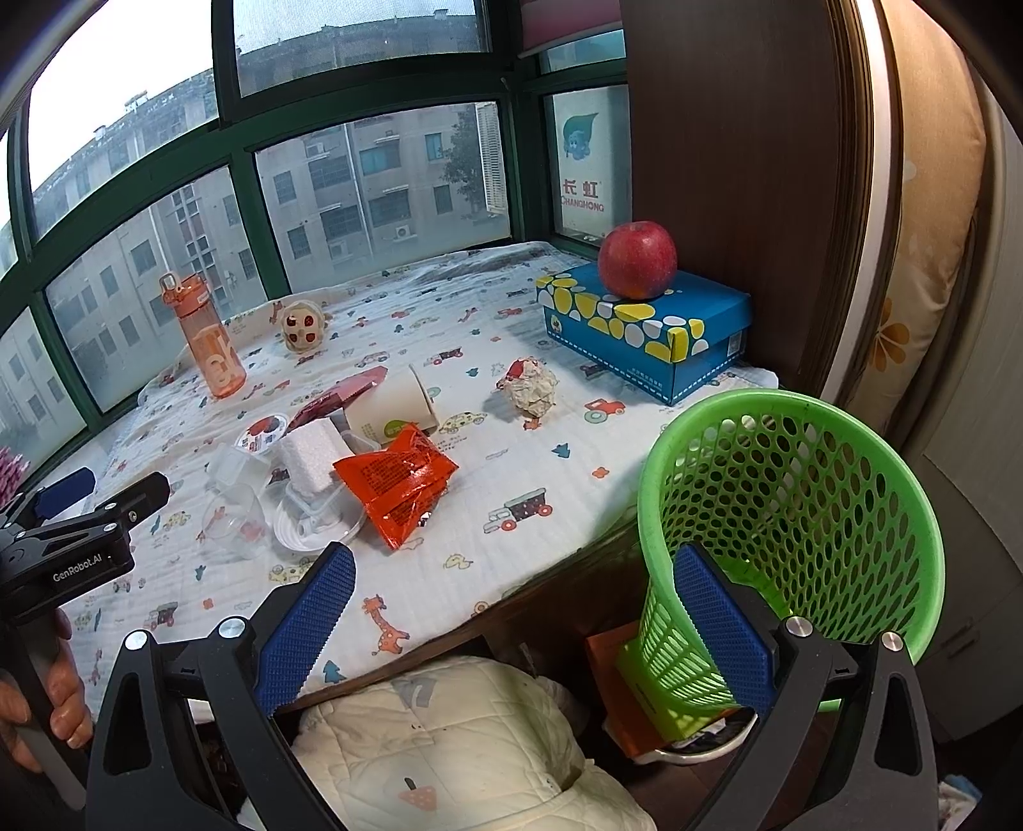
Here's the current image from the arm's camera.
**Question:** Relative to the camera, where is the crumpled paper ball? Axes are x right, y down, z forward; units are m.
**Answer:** 0.020, -0.047, 0.383

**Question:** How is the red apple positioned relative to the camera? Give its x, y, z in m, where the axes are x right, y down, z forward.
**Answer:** 0.126, -0.174, 0.347

